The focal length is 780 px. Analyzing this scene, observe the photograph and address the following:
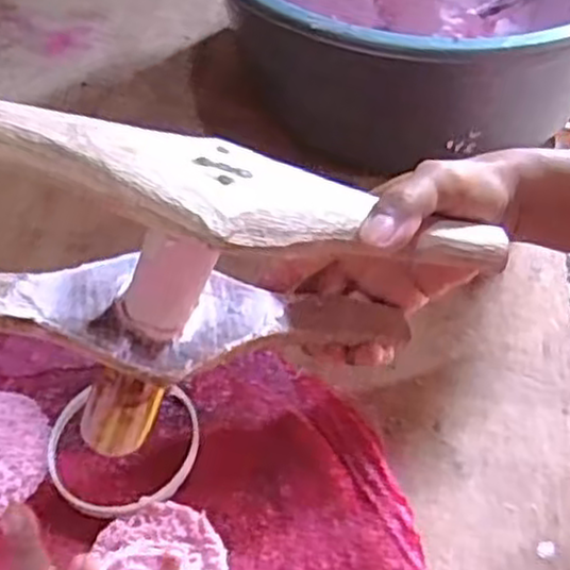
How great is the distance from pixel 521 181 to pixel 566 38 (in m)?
0.175

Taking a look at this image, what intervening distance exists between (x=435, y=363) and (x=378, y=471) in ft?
0.318

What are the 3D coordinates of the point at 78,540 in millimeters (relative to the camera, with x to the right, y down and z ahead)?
(-116, 141, 481)

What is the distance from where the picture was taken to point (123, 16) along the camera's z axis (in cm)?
81.0

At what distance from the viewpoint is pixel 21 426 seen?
0.515 metres

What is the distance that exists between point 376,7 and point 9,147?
22.83 inches

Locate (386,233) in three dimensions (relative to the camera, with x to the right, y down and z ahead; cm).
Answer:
(4.4, -2.3, 33.1)

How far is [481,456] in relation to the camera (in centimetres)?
51.8

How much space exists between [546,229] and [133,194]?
0.235m

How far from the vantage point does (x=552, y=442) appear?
52.4cm

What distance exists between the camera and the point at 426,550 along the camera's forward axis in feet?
1.593

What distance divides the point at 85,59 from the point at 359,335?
0.505 m

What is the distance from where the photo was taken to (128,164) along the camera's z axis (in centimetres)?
30.0

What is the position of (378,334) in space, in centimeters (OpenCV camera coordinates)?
(4.9, 2.4, 40.8)

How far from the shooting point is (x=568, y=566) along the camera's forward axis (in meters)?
0.477

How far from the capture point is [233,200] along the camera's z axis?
313mm

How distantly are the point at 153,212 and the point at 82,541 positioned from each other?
0.838ft

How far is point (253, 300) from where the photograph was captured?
39.4cm
